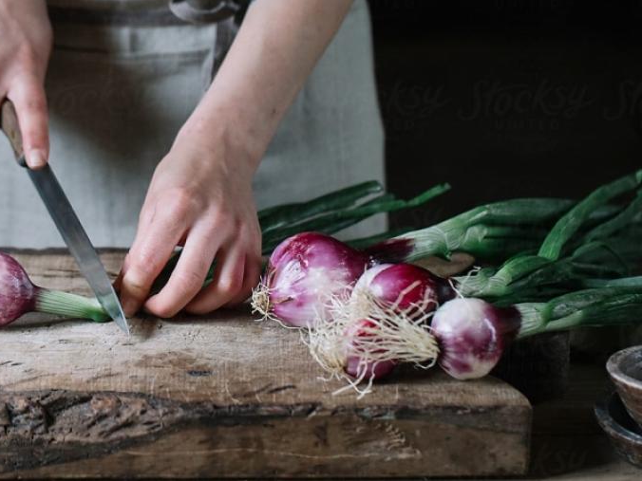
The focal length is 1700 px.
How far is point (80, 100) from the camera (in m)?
1.558
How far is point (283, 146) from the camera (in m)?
1.598
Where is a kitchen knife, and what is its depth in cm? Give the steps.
Position in the image: (66, 220)
Endpoints: (3, 102), (128, 332)
Apparent size = sqrt((128 - 3)^2 + (332 - 102)^2) = 262 px
True size ≈ 19.8 cm
Distance from the camera = focal length * true size / apparent size = 1700 * 19.8 / 262 = 128.5 cm
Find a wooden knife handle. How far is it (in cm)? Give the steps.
Position in the image: (11, 130)
Endpoints: (4, 101), (22, 165)
Apparent size = sqrt((22 - 4)^2 + (165 - 101)^2) = 66 px
True size ≈ 5.4 cm
Distance from the camera = focal length * true size / apparent size = 1700 * 5.4 / 66 = 139.1 cm
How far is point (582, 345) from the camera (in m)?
1.306
